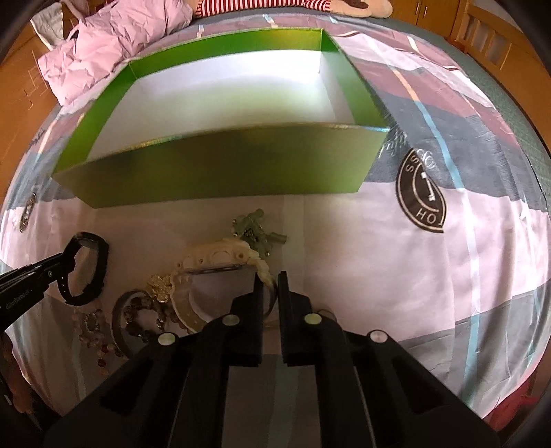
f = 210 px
What's the distance to the spot at 395,378 from the camera position? [millimetres]
Answer: 45
The spot at 154,140 closer than the spot at 95,267?
Answer: Yes.
Please estimate how far the spot at 411,180 lies from the spot at 292,108. [millimetres]
Answer: 144
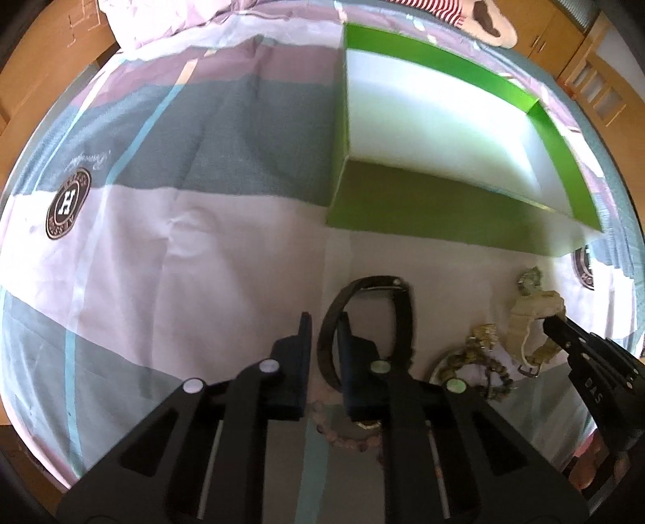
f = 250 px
What's the distance to the spot at 446,154 from the camera position? [millimetres]
Answer: 204
Please estimate how far the spot at 431,255 lies from the spot at 286,154. [millimetres]
Answer: 135
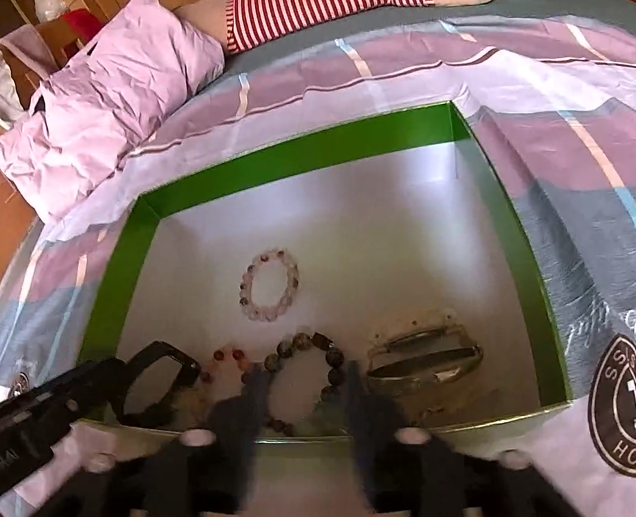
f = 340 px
What's the distance to the spot at 273,211 from the camera position? [millimetres]
Answer: 296
Please estimate how far the spot at 434,388 lies from the spot at 433,337. [millimetres]
Answer: 29
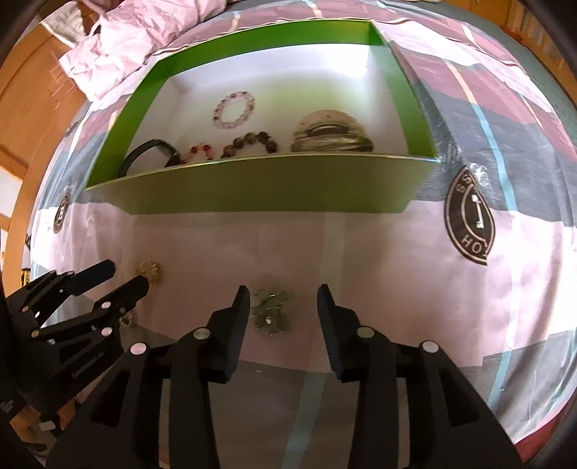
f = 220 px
What's the distance to the spot at 358,255 from the camera position? [millimetres]
Answer: 153
Please estimate how far the spot at 339,74 lies from the spot at 154,275. [millimetres]
Answer: 297
